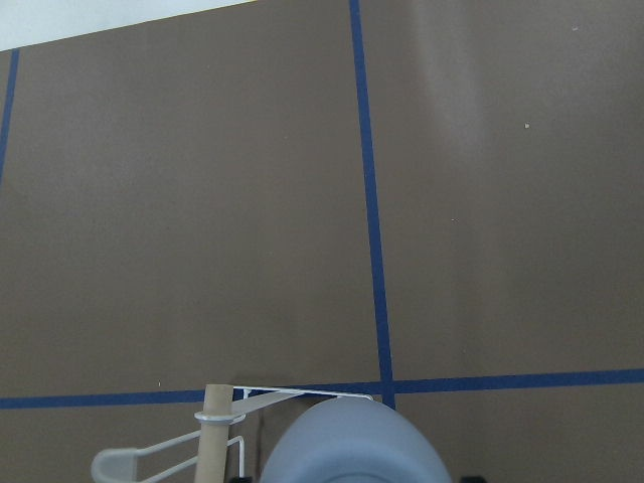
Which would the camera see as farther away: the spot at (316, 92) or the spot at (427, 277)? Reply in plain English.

When the spot at (316, 92) and the spot at (427, 277) are compared by camera distance, the farther is the spot at (316, 92).

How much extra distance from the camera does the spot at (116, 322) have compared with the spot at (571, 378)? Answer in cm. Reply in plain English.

Compared with the spot at (571, 378), the spot at (116, 322) is farther from the lens by 8 centimetres.

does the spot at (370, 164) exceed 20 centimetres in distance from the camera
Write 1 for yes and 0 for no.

1

